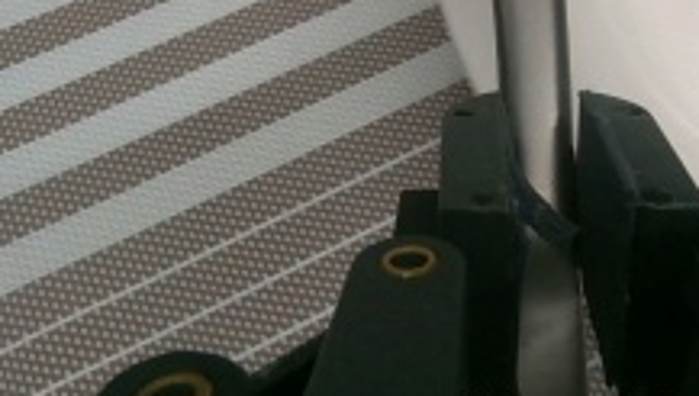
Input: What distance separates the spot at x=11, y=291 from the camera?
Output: 7.1 in from the camera.
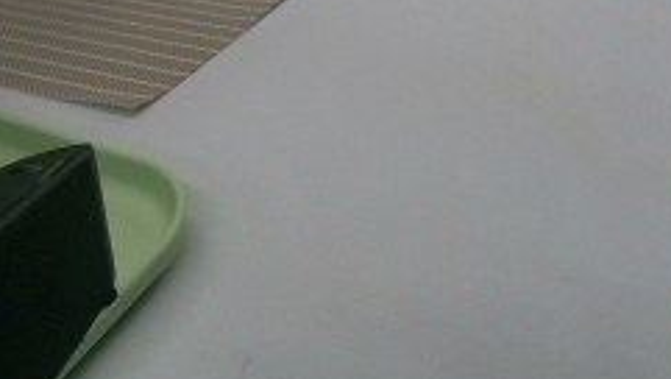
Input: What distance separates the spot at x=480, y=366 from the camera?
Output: 6.2 in from the camera.
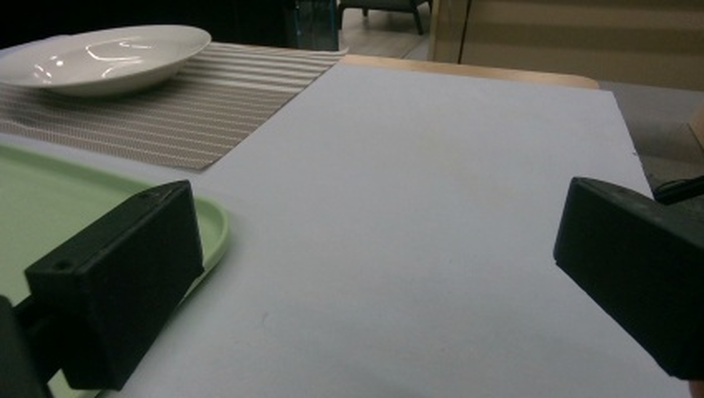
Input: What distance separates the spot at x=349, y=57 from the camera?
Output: 18.4 in from the camera.
